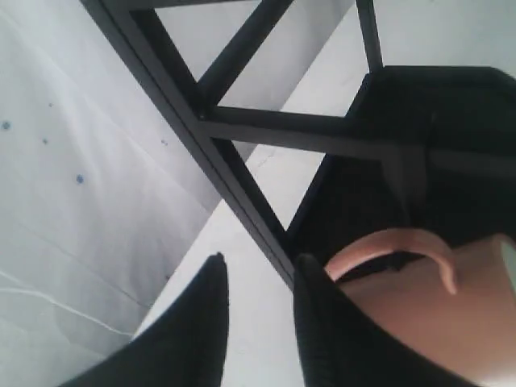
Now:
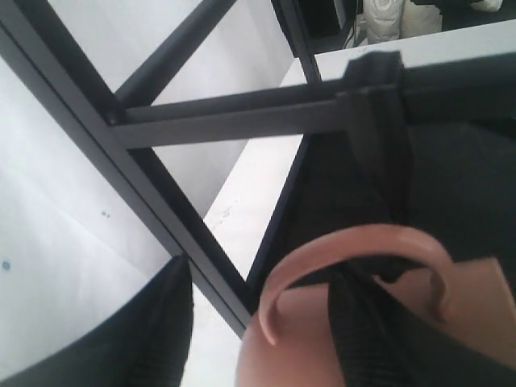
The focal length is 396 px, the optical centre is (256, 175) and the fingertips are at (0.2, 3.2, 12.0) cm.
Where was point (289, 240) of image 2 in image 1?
[325, 206]
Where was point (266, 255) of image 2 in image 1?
[303, 212]
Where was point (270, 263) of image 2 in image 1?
[308, 220]
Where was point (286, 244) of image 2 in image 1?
[322, 208]
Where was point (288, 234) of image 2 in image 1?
[324, 200]
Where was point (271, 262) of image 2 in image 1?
[309, 219]
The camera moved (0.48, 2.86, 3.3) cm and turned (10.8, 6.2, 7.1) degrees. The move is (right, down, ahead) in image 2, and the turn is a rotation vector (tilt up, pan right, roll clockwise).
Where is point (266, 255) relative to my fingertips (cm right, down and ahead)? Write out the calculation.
In image 1: (303, 212)
Lens distortion: small
With the camera's turn undone = (303, 212) rotated by (-10.8, -6.2, -7.1) degrees = (270, 285)
Parallax in y = 285 - 255 = 30 px
Pixels from centre = 285 - 175 = 110 px
Depth = (focal length * move down - pixels from centre * move ahead) / parallax = (396 * 2.86 - 110 * 3.3) / 30 = (1132.56 - 363) / 30 = 769.56 / 30 = 25.7 cm
Right of the camera = (x - centre x) * depth / focal length = (266 - 256) * 25.7 / 396 = 0.6 cm
Down from the camera = (y - centre y) * depth / focal length = (255 - 175) * 25.7 / 396 = 5.2 cm
Offset = (right, down, depth) - fingertips = (0.6, 5.2, 25.7) - (0.2, 3.2, 12.0) = (0.4, 2.0, 13.7) cm
Would the fingertips close on that exact spot? no
